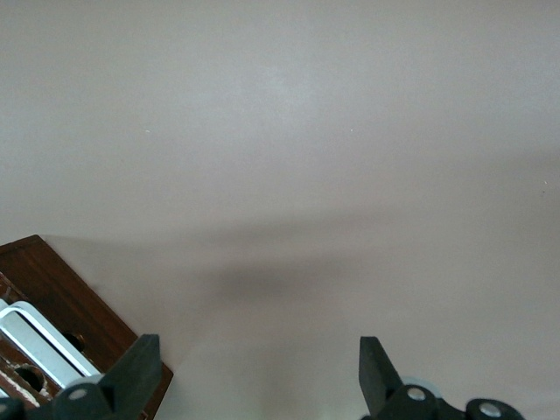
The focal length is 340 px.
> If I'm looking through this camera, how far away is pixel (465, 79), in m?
0.540m
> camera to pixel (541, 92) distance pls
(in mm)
548mm
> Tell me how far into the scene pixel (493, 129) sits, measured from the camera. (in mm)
560mm
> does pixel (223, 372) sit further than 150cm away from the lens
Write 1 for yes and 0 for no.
0
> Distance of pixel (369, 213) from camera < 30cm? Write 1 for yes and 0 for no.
0
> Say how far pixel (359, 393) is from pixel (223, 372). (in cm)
27.5cm
